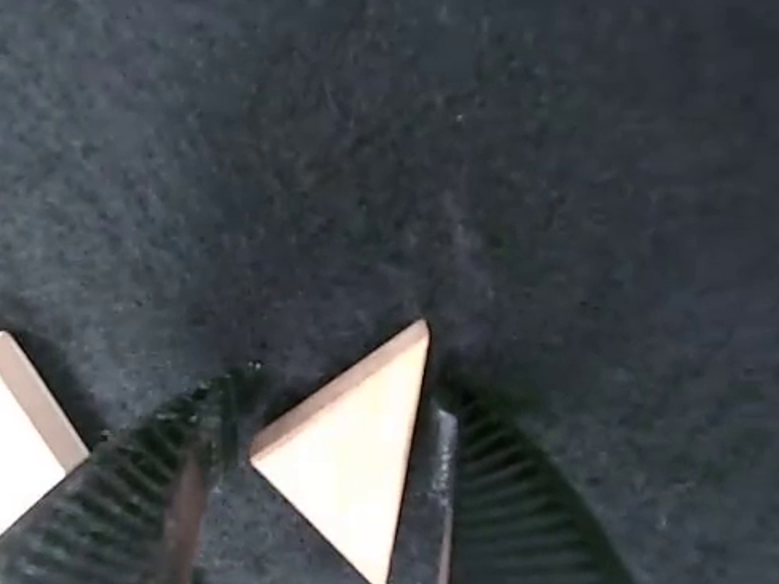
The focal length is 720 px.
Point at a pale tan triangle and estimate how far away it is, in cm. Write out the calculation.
Pixel: (333, 453)
Opposite edges: (263, 431), (406, 456)
Apparent size = √((406 - 263)² + (456 - 431)²) = 145 px
Actual size ≈ 2.3 cm
Distance from the camera = focal length · actual size / apparent size = 720 · 2.3 / 145 = 11.4 cm
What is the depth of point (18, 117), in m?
0.101
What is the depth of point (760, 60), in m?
0.089
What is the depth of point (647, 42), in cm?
8.9
